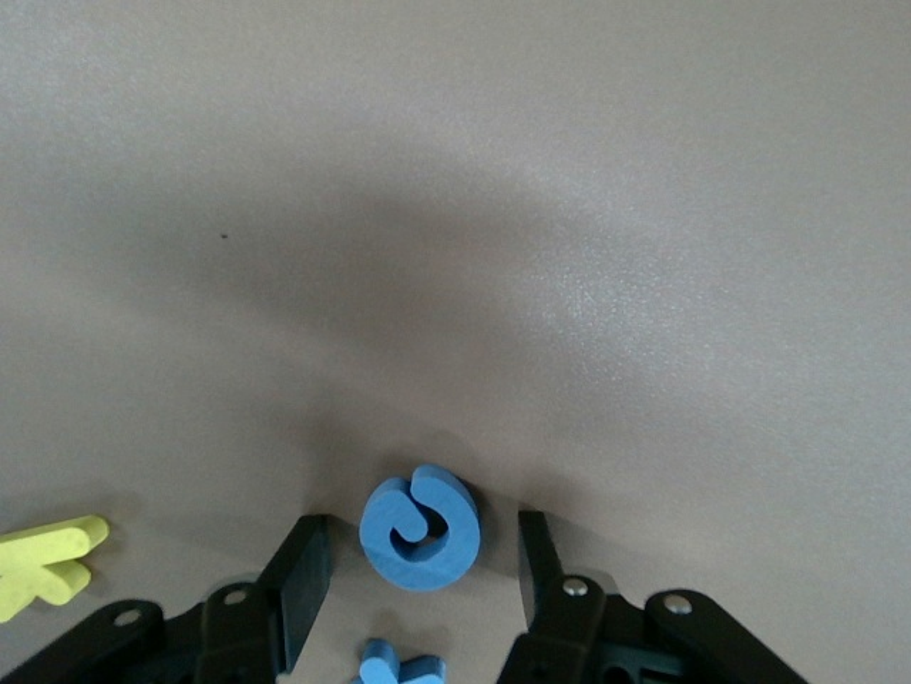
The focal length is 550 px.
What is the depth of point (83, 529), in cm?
14.3
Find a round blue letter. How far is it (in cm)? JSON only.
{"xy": [383, 552], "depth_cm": 14.4}
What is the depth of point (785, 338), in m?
0.14
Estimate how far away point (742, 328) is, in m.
0.14
